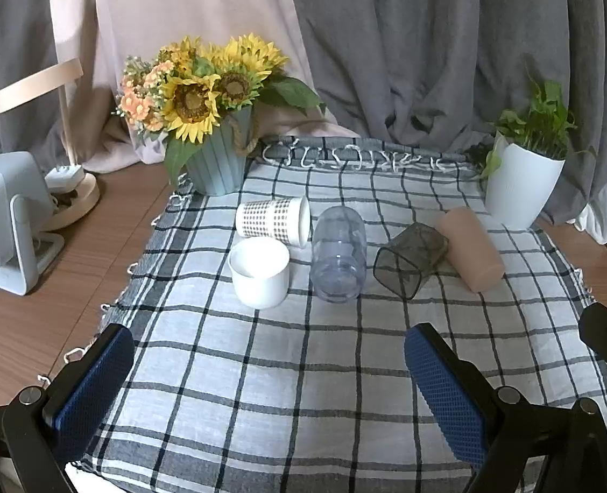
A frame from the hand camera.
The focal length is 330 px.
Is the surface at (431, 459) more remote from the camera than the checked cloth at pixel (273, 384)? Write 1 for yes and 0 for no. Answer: 0
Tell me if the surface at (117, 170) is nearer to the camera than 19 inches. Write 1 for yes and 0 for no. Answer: 0
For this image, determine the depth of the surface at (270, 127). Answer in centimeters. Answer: Its depth is about 62.4 centimeters.
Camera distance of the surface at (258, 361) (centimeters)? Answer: 32.8 centimeters, roughly.
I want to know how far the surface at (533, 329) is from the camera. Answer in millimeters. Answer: Somewhere near 351 millimeters.
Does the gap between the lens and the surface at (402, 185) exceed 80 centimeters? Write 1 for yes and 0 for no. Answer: 0
